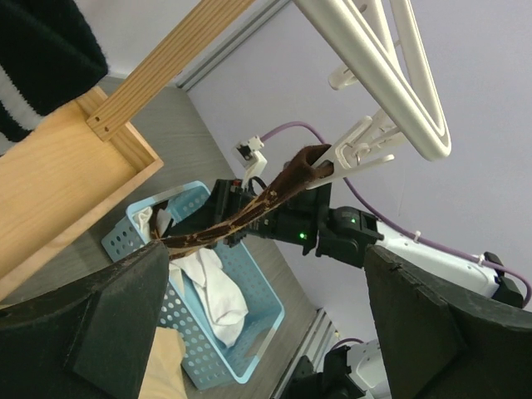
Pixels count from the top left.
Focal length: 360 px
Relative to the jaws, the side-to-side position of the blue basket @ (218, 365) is three inches left.
